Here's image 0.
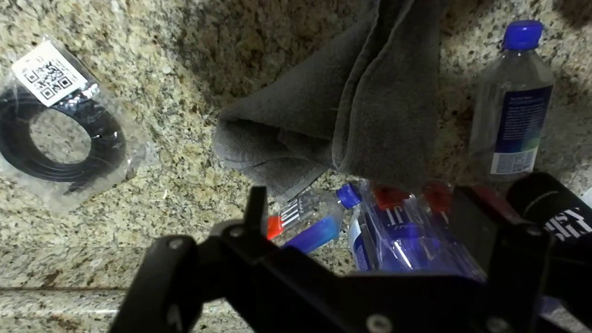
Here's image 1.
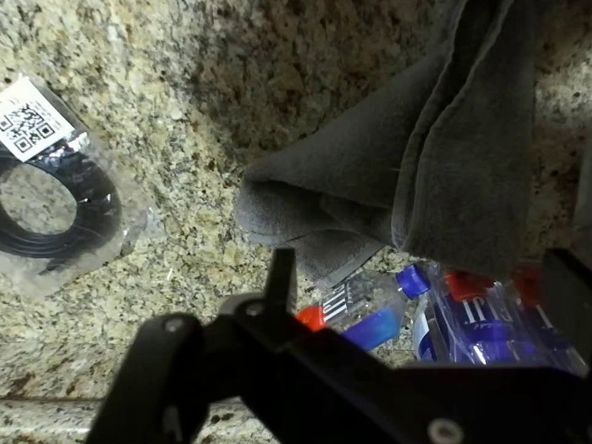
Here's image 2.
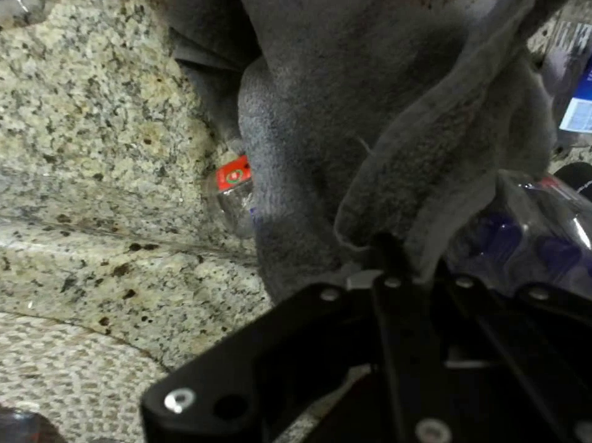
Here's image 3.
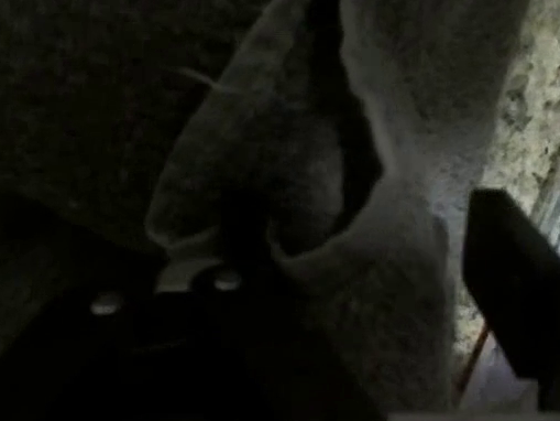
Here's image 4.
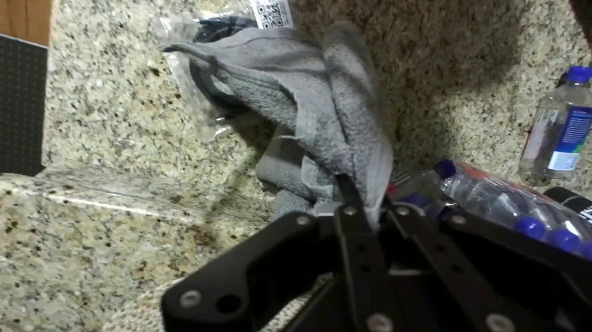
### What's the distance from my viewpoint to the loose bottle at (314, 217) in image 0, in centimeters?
46.8 centimetres

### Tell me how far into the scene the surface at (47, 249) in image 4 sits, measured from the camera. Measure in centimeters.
41.5 centimetres

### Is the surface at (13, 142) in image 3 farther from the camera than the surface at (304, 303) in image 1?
no

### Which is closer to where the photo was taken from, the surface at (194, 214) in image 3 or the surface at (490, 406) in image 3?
the surface at (194, 214) in image 3

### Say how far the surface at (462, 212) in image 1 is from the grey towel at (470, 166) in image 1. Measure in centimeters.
3.6 centimetres

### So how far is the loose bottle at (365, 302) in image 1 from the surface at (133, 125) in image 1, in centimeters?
27.3 centimetres

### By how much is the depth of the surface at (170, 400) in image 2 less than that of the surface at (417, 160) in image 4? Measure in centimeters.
49.4 centimetres

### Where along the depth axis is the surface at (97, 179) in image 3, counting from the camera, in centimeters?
17.0 centimetres

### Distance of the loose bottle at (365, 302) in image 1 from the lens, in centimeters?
45.9 centimetres

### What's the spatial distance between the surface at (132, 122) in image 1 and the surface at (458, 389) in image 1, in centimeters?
37.8 centimetres

